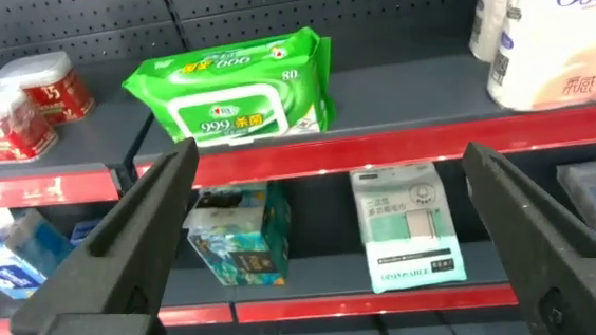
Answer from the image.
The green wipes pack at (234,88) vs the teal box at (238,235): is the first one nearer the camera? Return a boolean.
true

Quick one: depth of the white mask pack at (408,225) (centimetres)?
Somewhere near 66.0 centimetres.

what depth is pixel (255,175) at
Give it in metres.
About 0.412 metres.

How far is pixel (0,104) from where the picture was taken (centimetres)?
Its depth is about 41.1 centimetres.

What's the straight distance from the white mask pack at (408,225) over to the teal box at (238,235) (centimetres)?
About 32.0 centimetres.

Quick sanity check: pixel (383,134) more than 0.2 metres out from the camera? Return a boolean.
true

